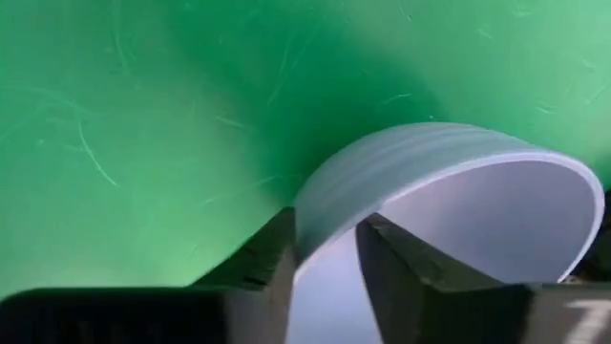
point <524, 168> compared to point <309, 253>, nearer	Point <309, 253>
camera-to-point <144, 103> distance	12.8 cm
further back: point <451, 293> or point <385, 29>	Point <385, 29>
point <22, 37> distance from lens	10.9 cm
